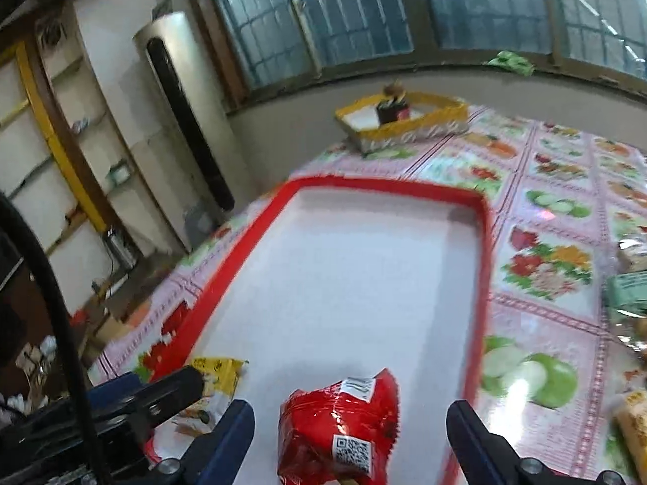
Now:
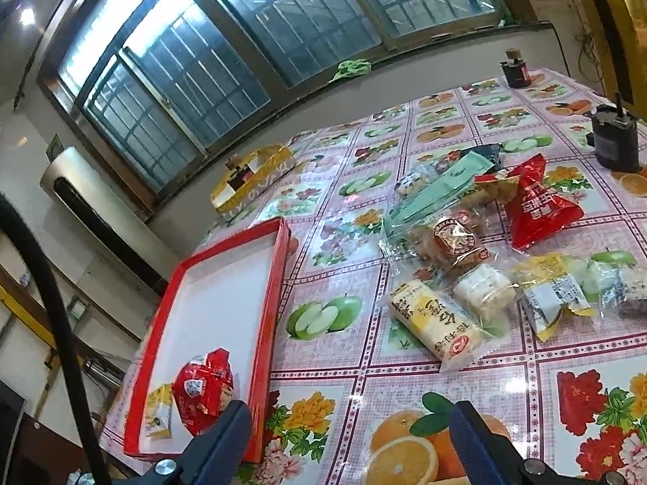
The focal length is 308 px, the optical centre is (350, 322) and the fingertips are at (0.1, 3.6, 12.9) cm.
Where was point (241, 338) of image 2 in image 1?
[398, 344]
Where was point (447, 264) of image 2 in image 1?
out of view
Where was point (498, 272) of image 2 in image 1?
out of view
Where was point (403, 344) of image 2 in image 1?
[616, 465]
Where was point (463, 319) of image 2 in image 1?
out of view
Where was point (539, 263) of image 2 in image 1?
out of view
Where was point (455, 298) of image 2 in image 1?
out of view
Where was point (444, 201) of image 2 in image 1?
out of view
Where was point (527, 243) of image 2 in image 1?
out of view
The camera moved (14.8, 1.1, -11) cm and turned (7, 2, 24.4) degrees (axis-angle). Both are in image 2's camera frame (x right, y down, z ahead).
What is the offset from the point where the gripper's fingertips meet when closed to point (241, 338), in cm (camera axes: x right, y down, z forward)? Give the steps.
Match in image 1: (398, 344)
Lens distortion: small
Without the rotation = (398, 344) rotated by (-7, -2, -24.4) degrees = (401, 361)
Disparity in x = 401 - 241 = 160 px
Pixels from centre = 401 - 350 = 51 px
Depth = (focal length * move right - pixels from centre * move ahead) / disparity = (308 * 14.8 - 51 * (-11)) / 160 = (4558.4 - (-561)) / 160 = 5119.4 / 160 = 32.0 cm
Right of the camera: about -11.8 cm
Down from the camera: about 1.7 cm
From the fingertips = (right, down, depth) - fingertips = (-11.8, 1.7, 32.0) - (0.1, 3.6, 12.9) = (-11.9, -1.9, 19.1) cm
Is that point where the fingertips would close? no
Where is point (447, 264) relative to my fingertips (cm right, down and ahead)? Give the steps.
Match in image 1: out of view, so can't triangulate
Depth by eye: about 22.5 cm
Right of the camera: about 7.5 cm
Down from the camera: about -4.5 cm
From the fingertips = (right, down, depth) - fingertips = (7.5, -4.5, 22.5) - (0.1, 3.6, 12.9) = (7.4, -8.1, 9.6) cm
Is that point where the fingertips would close? no
